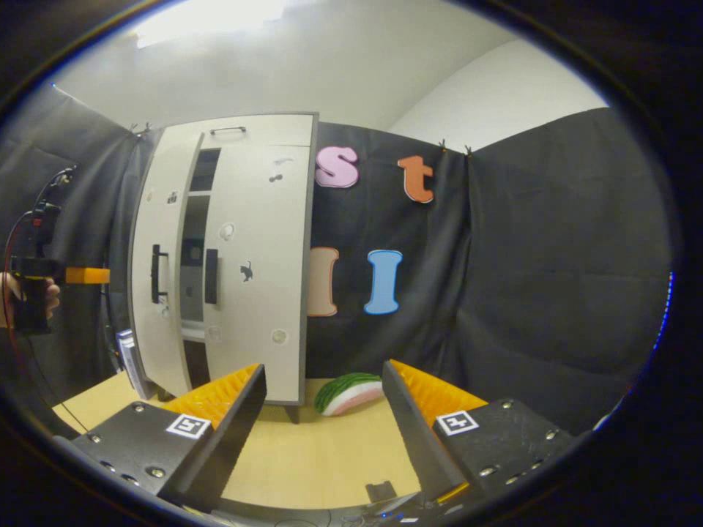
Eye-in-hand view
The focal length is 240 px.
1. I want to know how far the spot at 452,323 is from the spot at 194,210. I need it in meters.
about 1.317 m
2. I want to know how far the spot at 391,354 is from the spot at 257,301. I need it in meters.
about 0.796 m
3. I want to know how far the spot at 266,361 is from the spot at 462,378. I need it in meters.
about 0.987 m
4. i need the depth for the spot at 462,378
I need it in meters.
about 0.975 m
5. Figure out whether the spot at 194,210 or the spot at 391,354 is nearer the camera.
the spot at 194,210
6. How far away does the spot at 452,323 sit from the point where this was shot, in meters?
about 1.127 m
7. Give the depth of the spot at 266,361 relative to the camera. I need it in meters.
about 0.540 m
